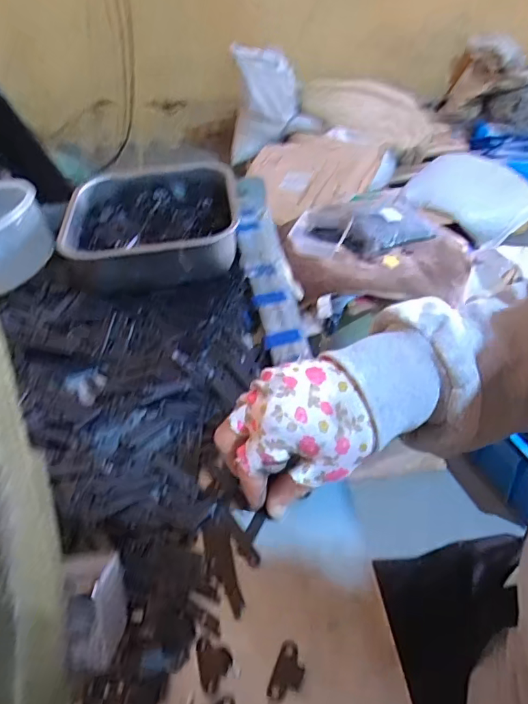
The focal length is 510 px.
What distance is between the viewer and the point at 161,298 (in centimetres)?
50.7

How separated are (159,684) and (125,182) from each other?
0.51 meters

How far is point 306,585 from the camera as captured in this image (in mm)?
316

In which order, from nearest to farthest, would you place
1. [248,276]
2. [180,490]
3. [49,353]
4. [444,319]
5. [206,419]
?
[444,319] → [180,490] → [206,419] → [49,353] → [248,276]

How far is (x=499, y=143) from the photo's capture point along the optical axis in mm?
2295

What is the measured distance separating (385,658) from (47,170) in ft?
5.77

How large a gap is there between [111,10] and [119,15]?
1.63 inches

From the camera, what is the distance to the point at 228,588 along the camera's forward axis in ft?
1.04

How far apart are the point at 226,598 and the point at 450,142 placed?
7.905 ft

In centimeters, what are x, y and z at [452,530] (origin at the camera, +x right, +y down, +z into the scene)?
(19.4, 18.4, 53.5)

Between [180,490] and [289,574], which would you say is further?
[180,490]

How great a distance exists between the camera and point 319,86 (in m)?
2.21

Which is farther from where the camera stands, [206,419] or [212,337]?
[212,337]

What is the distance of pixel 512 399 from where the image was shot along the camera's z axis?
1.097 ft

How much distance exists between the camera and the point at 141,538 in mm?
335

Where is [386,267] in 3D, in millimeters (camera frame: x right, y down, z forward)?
(241, -165, 998)

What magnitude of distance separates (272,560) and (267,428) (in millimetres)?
92

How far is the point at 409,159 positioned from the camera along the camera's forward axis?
2.13m

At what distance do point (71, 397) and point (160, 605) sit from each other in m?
0.19

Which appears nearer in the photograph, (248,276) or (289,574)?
(289,574)

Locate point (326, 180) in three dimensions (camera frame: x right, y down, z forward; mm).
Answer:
(234, -642, 1888)

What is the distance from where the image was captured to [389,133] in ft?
6.68

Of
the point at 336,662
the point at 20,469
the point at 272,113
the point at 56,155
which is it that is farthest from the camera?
the point at 272,113
